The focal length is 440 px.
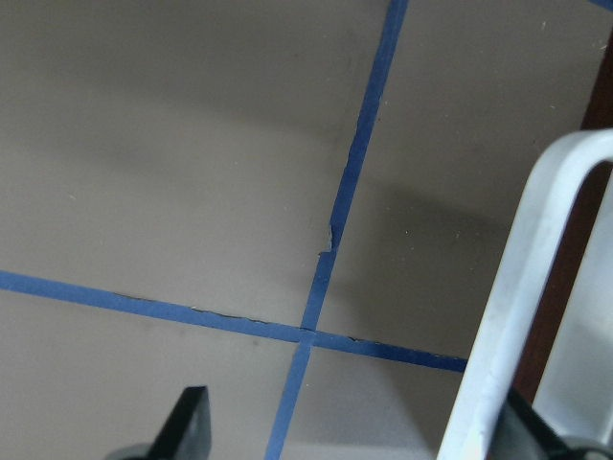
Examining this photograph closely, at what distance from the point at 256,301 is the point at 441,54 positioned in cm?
18.0

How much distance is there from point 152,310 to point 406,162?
0.561 ft

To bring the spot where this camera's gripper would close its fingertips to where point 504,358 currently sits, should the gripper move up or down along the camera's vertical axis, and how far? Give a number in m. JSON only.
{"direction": "up", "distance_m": 0.018}

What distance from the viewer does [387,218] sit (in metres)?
0.27

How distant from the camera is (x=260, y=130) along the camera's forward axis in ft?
0.80

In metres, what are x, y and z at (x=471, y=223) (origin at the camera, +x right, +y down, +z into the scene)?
(0.101, -0.002, 0.279)

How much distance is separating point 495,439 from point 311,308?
148 mm

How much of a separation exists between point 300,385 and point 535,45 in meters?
0.25

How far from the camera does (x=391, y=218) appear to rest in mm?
269

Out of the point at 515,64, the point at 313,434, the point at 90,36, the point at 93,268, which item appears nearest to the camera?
the point at 90,36

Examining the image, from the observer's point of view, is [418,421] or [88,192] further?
[418,421]

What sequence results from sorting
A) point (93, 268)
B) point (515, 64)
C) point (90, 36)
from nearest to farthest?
point (90, 36) < point (93, 268) < point (515, 64)

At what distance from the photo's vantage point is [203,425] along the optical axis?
138 mm

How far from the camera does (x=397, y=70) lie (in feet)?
0.83

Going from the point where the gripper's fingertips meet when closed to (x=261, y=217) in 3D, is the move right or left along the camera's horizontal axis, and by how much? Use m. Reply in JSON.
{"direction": "left", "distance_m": 0.040}

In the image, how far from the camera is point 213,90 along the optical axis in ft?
0.77

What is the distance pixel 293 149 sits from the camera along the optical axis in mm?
250

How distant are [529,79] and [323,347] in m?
0.21

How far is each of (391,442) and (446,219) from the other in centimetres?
15.6

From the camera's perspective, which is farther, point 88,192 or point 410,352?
point 410,352

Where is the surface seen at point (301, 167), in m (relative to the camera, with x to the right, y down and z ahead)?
(-0.006, -0.034, 0.253)

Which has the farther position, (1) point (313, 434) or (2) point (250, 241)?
(1) point (313, 434)

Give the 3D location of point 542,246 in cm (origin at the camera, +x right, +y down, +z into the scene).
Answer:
(7.4, 0.6, 14.2)

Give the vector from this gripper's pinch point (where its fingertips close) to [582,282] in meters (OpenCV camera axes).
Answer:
(0.100, -0.037, 0.021)

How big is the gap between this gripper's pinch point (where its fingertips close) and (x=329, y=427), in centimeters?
14.9

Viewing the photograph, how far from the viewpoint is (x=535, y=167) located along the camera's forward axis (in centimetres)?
15.3

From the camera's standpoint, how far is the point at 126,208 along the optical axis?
0.24 metres
